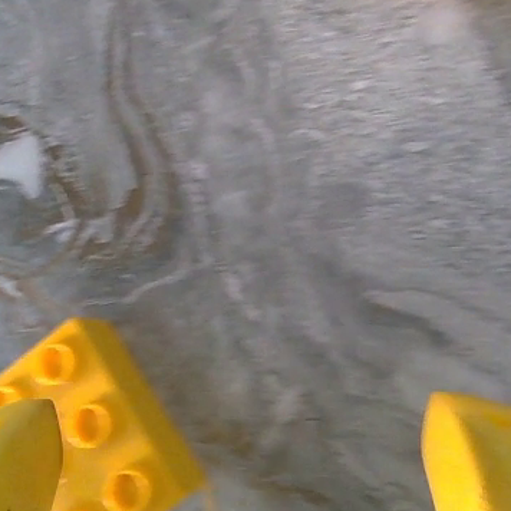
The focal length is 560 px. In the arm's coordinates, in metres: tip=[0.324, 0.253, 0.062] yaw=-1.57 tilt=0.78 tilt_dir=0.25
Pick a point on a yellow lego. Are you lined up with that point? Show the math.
Yellow lego: at (98, 428)
Going straight down, the gripper lands at: (285, 413)
Offset right in the picture ≈ -0.038 m
Offset up in the picture ≈ -0.002 m
Picture right, in the arm's axes = (cos(yaw), sin(yaw)) = (cos(-1.57), sin(-1.57)) = (0.001, -1.000)
Picture up, in the arm's axes = (-sin(yaw), cos(yaw)) = (1.000, 0.001)
Move = offset right × picture right + offset up × picture up = -0.038 × (0.001, -1.000) + (-0.002) × (1.000, 0.001) = (-0.002, 0.038) m
Target = tip + move = (0.324, 0.253) + (-0.002, 0.038) = (0.322, 0.291) m
Length of the move = √((-0.002)² + 0.038²) = 0.038 m
Lined up (within 0.02 m)? 0.038 ≥ 0.02, so no
